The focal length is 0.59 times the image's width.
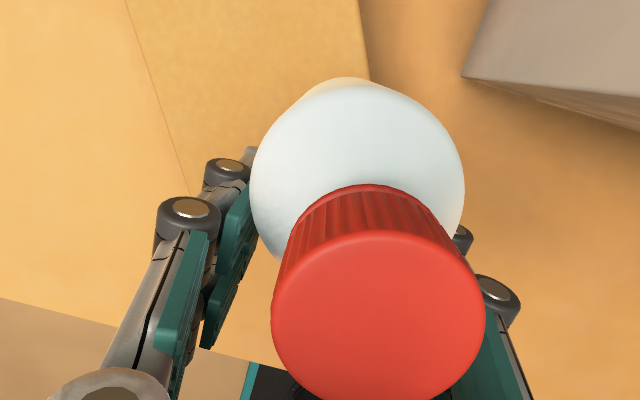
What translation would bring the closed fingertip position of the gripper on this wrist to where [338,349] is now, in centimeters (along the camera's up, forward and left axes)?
(-0.3, -9.8, -0.1)

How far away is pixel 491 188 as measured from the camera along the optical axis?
0.306 m

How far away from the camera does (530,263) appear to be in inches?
12.86

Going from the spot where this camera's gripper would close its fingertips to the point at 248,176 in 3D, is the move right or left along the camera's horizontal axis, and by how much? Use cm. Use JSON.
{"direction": "left", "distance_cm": 2.5}

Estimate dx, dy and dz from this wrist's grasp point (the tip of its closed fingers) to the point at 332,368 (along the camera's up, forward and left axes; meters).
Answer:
(-0.006, -0.097, 0.000)

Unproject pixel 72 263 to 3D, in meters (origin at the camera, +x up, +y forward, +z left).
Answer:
(-0.057, 0.345, 0.221)

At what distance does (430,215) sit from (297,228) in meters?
0.020

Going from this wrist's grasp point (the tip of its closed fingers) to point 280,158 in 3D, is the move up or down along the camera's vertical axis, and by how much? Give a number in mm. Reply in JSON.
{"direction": "up", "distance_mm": 25}

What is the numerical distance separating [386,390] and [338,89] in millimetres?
65

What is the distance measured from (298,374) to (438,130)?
61 mm

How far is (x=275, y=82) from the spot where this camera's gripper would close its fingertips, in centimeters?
12.0

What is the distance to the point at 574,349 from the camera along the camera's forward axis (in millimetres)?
354

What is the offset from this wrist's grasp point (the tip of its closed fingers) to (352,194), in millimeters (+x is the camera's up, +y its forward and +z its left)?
(17, -90, -3)

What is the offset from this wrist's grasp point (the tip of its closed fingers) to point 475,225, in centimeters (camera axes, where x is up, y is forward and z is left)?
(-0.5, 16.9, -12.6)

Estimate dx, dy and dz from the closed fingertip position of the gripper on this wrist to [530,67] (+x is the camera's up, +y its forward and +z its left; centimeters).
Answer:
(7.8, 3.2, -9.6)

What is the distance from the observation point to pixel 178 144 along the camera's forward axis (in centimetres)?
24.3

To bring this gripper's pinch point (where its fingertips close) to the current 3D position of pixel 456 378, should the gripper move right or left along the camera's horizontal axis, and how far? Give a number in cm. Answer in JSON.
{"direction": "right", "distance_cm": 1.6}

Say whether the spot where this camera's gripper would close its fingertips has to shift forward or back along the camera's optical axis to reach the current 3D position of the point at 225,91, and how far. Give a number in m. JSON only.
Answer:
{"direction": "forward", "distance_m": 0.083}

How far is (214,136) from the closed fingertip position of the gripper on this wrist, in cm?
12.7

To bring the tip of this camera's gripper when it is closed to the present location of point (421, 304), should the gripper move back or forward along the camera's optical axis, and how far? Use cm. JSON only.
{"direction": "back", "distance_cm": 10.0}
